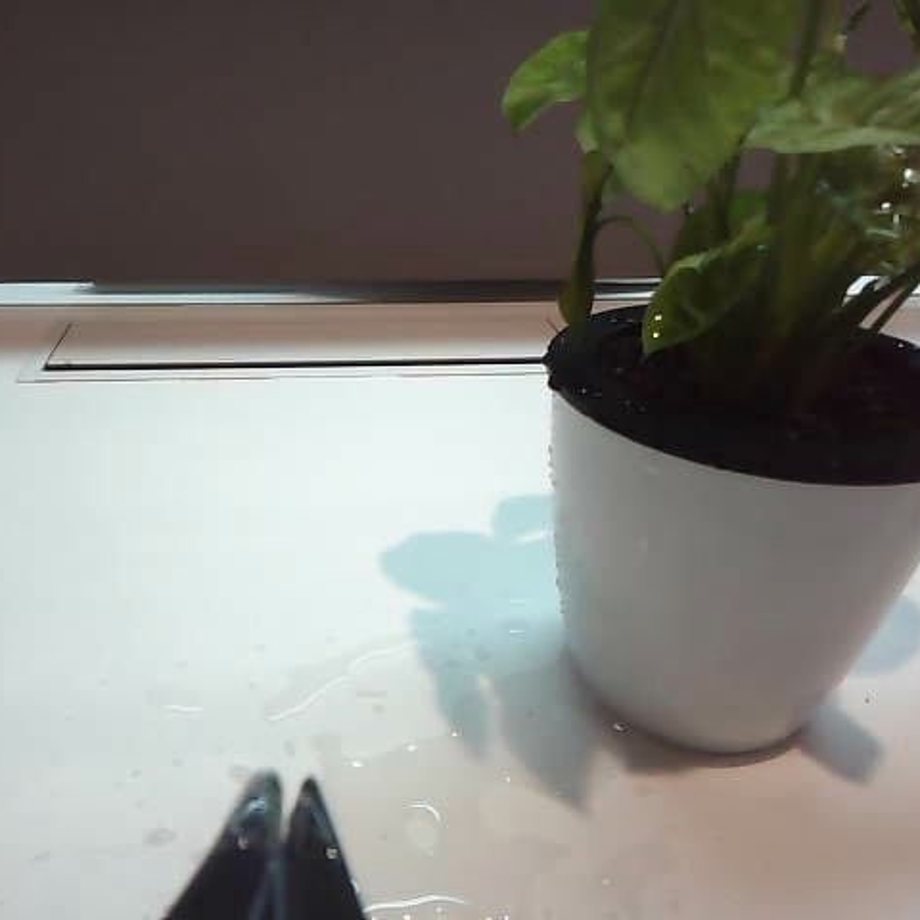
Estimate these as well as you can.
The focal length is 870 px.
### In the gripper's frame, what is the left/right and up/down move toward the plant? No need to be exact. Reply in plain English.
Just 7 centimetres to the right and 6 centimetres up.

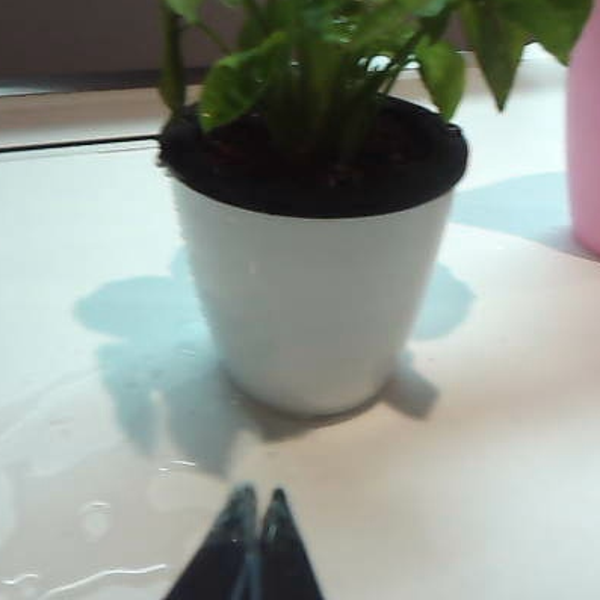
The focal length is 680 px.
### In the gripper's frame, what is the left/right and up/down move toward the plant? No need to be exact. Reply in plain English.
Just 1 centimetre to the right and 4 centimetres up.

